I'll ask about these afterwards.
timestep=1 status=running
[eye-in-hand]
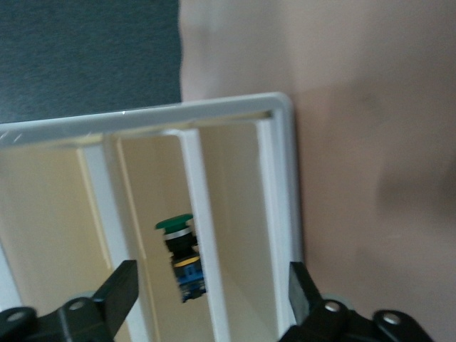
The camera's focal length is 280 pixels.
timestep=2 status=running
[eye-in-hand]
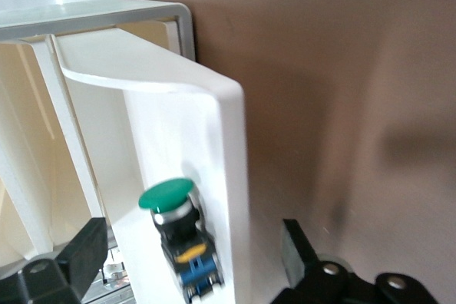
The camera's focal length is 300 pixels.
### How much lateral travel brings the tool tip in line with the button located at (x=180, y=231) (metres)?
Left by 0.011 metres.

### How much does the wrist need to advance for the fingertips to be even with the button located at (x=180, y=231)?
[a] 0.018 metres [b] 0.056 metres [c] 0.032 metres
c

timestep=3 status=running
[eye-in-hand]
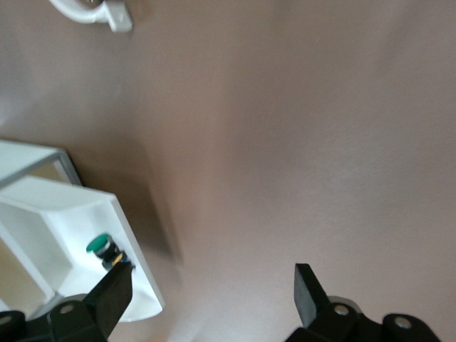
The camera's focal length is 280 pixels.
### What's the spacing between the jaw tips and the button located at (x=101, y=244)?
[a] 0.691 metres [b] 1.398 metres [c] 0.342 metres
c

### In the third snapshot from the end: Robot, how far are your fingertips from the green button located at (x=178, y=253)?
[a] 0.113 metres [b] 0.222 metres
a

